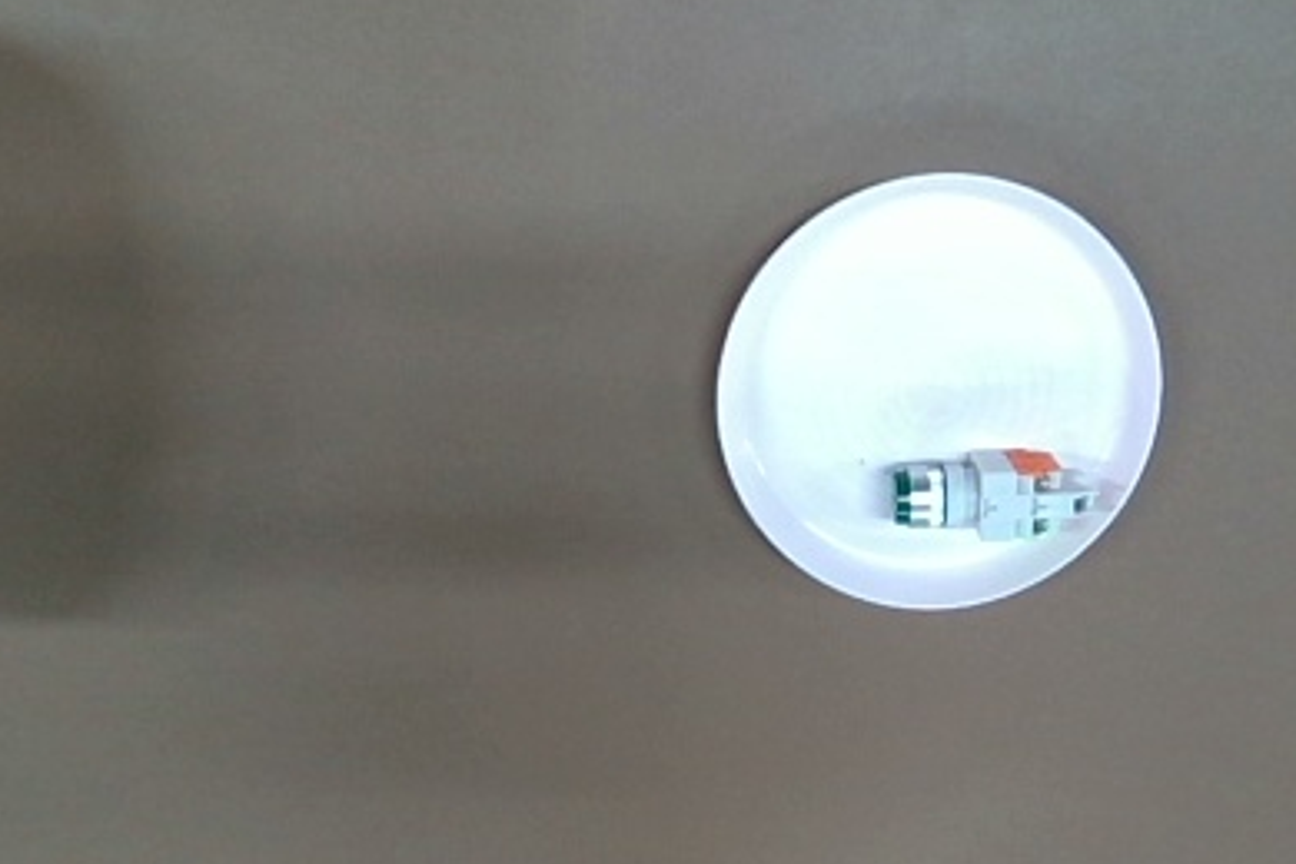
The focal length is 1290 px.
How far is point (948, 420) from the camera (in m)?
0.555
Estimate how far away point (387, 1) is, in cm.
50.6
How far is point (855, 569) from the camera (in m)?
0.570
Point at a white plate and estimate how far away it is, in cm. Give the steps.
Location: (948, 314)
Endpoints: (719, 390), (1158, 390)
Span in pixels = 1158 - 719 = 439 px
Physical span ≈ 18.6 cm
Depth = focal length × physical span / span in pixels = 1290 × 18.6 / 439 = 54.7 cm
